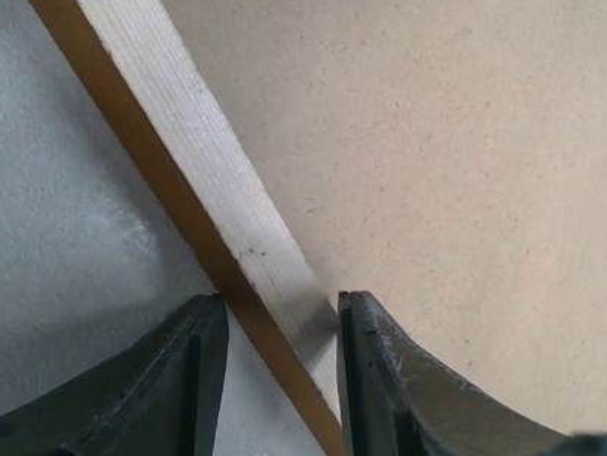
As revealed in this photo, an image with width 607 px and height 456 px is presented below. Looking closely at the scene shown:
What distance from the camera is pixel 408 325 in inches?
7.32

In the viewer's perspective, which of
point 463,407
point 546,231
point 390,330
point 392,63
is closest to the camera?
point 463,407

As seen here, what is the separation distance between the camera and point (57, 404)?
85 mm

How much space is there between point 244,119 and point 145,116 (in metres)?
0.029

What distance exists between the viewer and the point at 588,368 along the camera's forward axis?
25.7 cm

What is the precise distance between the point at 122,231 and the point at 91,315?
0.73 inches

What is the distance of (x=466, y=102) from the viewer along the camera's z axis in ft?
0.628

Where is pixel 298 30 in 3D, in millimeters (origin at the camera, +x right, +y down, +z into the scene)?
(-1, -47, 150)

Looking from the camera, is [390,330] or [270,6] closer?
[390,330]

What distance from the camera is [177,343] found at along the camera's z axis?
109 millimetres

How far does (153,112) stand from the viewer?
0.119 meters

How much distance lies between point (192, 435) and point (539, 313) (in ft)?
0.508

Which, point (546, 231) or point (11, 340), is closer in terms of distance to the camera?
point (11, 340)

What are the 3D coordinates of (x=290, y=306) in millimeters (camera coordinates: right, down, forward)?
(-3, 17, 145)

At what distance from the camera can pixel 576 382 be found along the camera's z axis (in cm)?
25.2

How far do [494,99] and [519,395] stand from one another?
0.105 metres

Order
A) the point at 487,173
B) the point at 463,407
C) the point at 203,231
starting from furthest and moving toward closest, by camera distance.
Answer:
the point at 487,173 → the point at 203,231 → the point at 463,407

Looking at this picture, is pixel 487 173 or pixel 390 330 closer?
pixel 390 330

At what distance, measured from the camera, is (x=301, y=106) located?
15.3cm

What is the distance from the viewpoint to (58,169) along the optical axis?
128 mm

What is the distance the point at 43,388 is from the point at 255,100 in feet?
0.247

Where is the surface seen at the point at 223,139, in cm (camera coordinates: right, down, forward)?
(-1.6, -1.8, 12.8)

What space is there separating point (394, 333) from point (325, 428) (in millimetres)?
65
